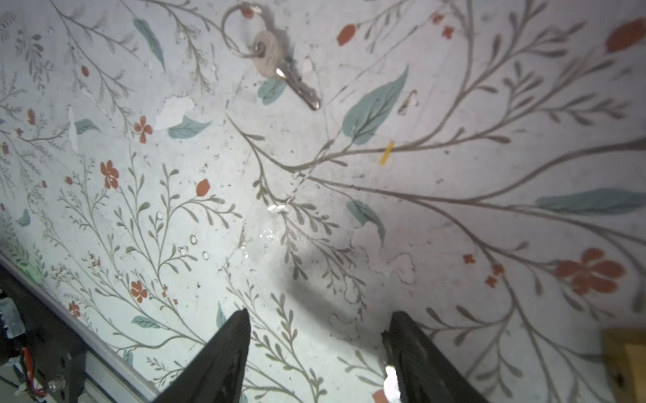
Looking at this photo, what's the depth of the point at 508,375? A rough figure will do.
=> 0.09 m or so.
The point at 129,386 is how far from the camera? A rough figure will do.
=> 0.18 m, roughly.
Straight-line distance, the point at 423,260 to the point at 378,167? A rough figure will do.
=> It comes to 0.04 m.
